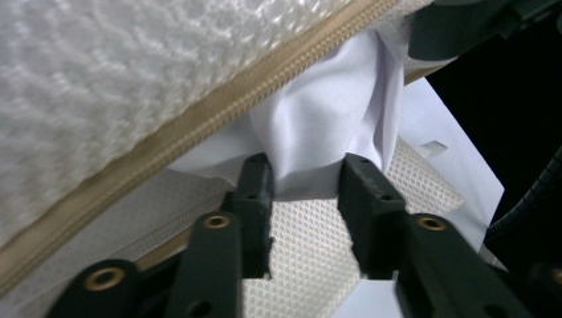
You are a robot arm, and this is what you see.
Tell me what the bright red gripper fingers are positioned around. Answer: The gripper fingers are black, not red, and they are around a piece of white cloth.
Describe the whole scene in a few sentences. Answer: A black two-fingered gripper reaches in from the bottom of the view, with a bunched piece of smooth white cloth between its fingers. Around it is off-white textured mesh material with tan edging, and the cloth comes out from beneath the upper part of it. A flat white surface and a dark area are visible on the right.
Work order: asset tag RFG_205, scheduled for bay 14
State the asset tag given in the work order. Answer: RFG_205
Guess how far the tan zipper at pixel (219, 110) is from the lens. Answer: Depth: 7.6 centimetres.
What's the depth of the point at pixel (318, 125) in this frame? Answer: Estimated at 9.3 centimetres.
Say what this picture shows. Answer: It shows a black gripper with its fingers around a white cloth that sticks out from under off-white mesh material with tan edging.
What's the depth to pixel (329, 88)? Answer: Close to 9.3 centimetres.
